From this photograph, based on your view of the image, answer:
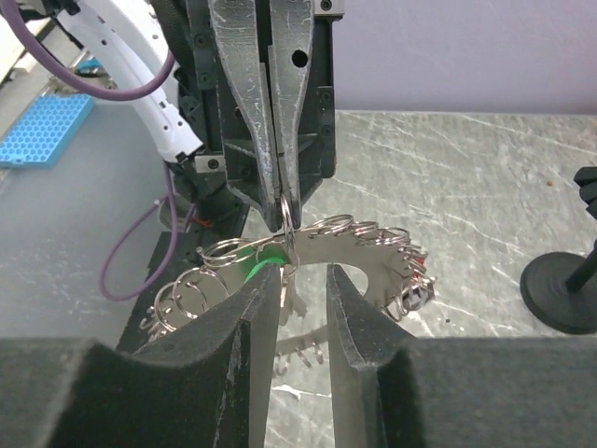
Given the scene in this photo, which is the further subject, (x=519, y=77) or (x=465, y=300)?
(x=519, y=77)

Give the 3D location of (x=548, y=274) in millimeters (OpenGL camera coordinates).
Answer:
(322, -65, -502)

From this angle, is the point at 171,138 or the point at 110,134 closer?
the point at 171,138

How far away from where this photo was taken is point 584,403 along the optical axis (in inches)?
1.14

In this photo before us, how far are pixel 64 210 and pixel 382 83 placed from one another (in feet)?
2.005

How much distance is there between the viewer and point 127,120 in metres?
0.833

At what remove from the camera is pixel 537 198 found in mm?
589

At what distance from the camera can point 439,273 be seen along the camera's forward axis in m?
0.544

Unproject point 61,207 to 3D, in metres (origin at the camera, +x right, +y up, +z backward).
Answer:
(-0.412, 0.028, -0.718)

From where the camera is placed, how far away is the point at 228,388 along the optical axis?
6.9cm

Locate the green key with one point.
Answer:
(262,265)

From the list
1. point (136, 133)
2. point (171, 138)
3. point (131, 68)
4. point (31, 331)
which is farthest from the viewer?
point (136, 133)

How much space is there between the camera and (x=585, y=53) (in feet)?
2.053

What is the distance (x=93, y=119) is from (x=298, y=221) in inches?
33.23

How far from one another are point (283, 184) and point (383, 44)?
0.621m

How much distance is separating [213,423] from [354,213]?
573 mm

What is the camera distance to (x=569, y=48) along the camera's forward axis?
62.5 centimetres

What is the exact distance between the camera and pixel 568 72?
2.152ft

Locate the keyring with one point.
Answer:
(365, 229)
